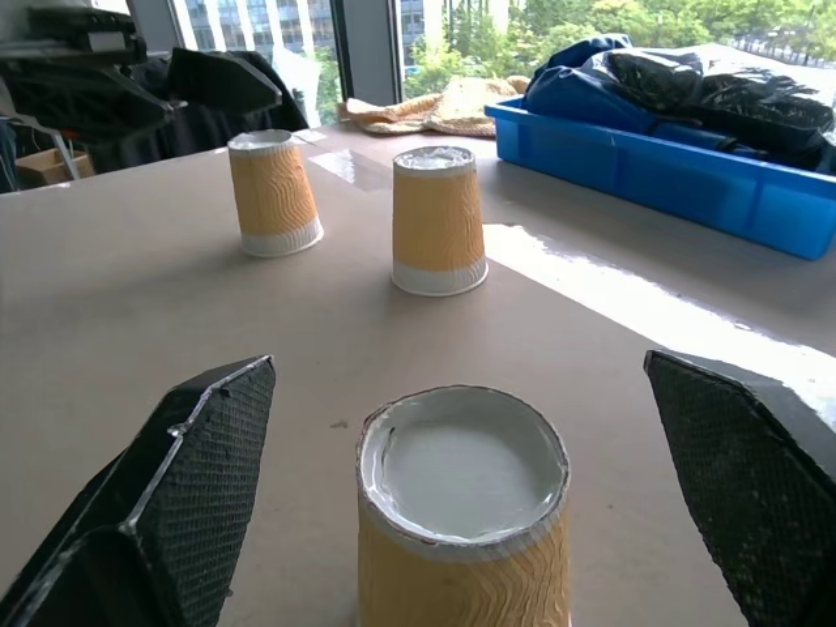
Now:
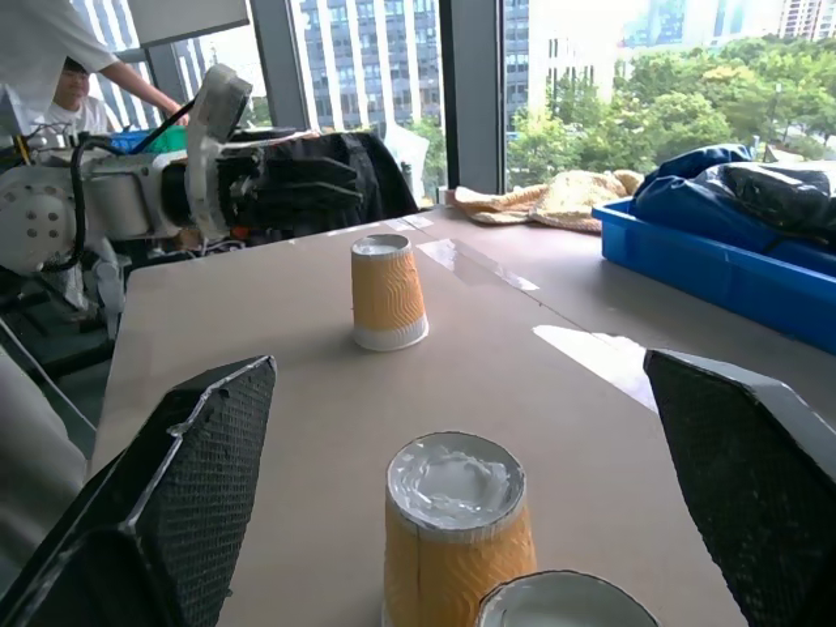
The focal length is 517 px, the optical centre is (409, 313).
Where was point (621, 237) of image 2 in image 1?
[514, 133]
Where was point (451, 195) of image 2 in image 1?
[343, 107]
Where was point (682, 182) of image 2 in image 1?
[570, 71]
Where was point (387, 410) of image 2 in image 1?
[278, 308]
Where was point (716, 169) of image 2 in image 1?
[601, 56]
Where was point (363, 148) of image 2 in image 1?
[244, 65]
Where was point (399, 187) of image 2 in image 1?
[289, 109]
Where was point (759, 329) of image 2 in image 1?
[644, 211]
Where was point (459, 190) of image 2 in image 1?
[350, 101]
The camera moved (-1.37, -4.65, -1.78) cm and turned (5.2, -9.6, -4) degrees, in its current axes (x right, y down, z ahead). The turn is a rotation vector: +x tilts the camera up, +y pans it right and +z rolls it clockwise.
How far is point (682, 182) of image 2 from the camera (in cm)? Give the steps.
Match in image 1: (570, 71)
Lens distortion: small
Corrected for the turn = (570, 71) rotated by (-5.2, 9.6, 4) degrees = (679, 126)
Disparity in y = 126 − 182 = -56 px
Pixels from centre = 126 − 313 = -187 px
Depth = (focal length × move down − pixels from centre × move ahead) ÷ disparity = (517 × (-4.65) − (-187) × (-1.78)) ÷ (-56) = (-2404.05 − 332.86) ÷ (-56) = -2736.91 ÷ (-56) = 48.9 cm
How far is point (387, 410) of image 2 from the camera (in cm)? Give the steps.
Match in image 1: (278, 308)
Lens distortion: small
Corrected for the turn = (278, 308) rotated by (-5.2, 9.6, 4) degrees = (366, 349)
Disparity in y = 349 − 410 = -61 px
Pixels from centre = 349 − 313 = 36 px
Depth = (focal length × move down − pixels from centre × move ahead) ÷ disparity = (517 × (-4.65) − 36 × (-1.78)) ÷ (-61) = (-2404.05 − (-64.08)) ÷ (-61) = -2339.97 ÷ (-61) = 38.4 cm
